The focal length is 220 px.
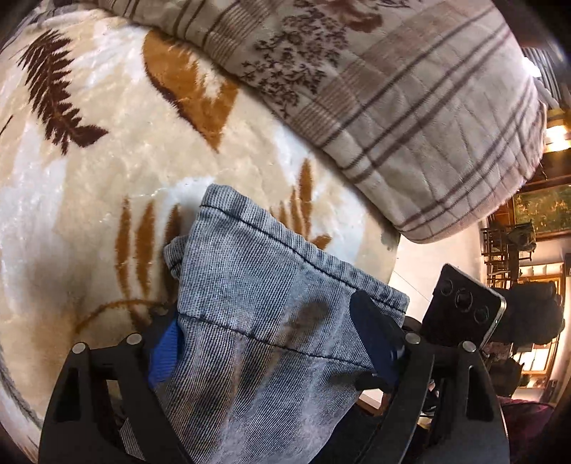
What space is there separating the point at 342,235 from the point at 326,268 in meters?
0.046

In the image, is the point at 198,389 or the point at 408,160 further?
the point at 408,160

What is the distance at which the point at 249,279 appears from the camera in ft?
0.347

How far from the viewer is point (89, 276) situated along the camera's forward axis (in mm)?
86

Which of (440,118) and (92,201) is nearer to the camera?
(92,201)

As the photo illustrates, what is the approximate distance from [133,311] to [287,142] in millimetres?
148

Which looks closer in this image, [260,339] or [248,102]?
[260,339]

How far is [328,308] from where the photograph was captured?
0.403ft

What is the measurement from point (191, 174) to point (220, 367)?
0.106 m

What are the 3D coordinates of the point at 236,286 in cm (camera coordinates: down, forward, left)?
(2.5, 10.2, 1.8)

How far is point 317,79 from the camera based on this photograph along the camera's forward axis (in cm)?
12.0

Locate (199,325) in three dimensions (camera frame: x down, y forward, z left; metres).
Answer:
(0.042, 0.090, 0.035)

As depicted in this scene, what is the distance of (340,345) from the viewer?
0.123 m

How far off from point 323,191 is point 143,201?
120mm

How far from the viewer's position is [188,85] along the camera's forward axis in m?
0.119

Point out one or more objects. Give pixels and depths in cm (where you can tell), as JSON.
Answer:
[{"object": "phone", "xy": [464, 303]}, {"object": "pants", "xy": [257, 285], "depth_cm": 10.7}]

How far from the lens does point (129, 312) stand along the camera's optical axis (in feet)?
0.312

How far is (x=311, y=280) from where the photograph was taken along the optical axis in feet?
0.394
